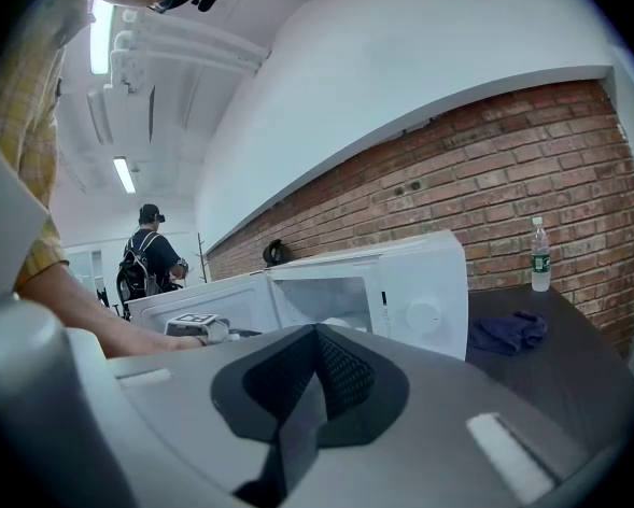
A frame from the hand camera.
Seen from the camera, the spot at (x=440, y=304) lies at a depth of 15.4 centimeters.
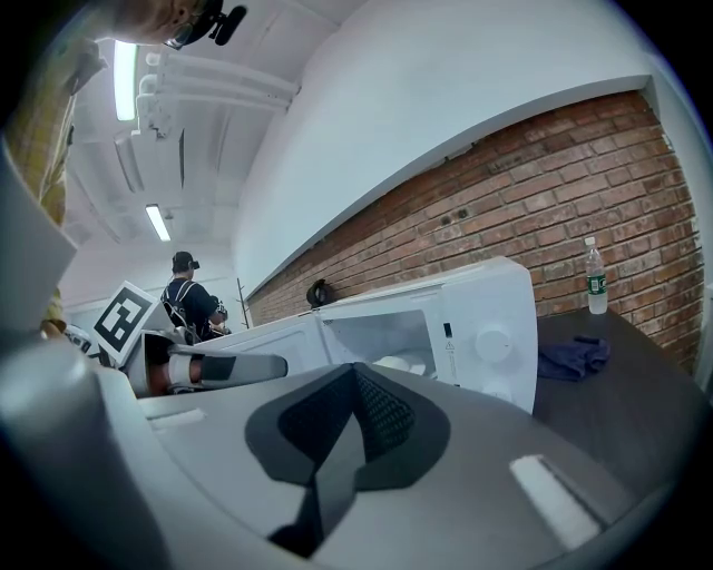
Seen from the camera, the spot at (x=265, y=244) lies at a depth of 172.0 centimeters.
